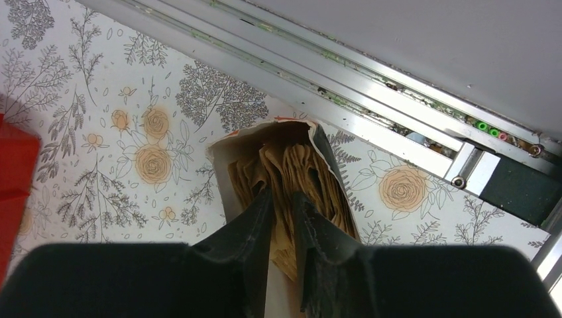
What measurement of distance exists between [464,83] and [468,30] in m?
0.05

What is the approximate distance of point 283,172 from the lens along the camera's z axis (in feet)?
0.50

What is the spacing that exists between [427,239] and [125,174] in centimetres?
29.5

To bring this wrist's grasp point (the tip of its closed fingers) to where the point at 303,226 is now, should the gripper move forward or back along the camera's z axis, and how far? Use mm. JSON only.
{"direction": "back", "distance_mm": 46}

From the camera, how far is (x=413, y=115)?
0.28 metres

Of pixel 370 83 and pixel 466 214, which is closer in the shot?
pixel 466 214

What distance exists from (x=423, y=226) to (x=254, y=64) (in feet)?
0.70

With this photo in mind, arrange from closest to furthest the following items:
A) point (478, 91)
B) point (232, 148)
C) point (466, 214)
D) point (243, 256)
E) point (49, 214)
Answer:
point (243, 256), point (232, 148), point (466, 214), point (478, 91), point (49, 214)

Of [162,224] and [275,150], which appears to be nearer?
[275,150]

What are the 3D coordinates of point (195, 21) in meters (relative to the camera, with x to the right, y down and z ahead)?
(-0.088, -0.140, 0.282)

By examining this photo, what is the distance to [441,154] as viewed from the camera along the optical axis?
0.26 m

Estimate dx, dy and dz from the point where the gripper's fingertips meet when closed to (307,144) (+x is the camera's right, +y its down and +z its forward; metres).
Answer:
(0.013, -0.028, 0.006)

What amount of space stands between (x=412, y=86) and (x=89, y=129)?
32.9cm

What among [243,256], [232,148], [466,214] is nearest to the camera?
[243,256]

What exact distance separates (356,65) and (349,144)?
94 mm

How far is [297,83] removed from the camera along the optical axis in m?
0.27

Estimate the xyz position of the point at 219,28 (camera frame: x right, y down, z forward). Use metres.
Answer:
(-0.063, -0.131, 0.280)

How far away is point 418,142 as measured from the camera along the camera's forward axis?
0.865 ft

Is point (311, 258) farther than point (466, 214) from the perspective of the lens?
No

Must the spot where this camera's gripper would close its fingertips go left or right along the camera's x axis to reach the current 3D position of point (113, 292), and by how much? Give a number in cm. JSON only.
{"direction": "left", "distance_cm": 1.7}

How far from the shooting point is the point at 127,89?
0.915 feet

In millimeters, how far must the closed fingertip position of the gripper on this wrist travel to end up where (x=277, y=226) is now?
20

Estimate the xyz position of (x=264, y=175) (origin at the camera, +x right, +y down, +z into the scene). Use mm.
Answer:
(-11, 7, 154)

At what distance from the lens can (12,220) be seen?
0.993 feet

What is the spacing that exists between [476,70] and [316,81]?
0.15m

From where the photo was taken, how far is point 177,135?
0.906 feet

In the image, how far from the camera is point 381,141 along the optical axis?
0.859 feet
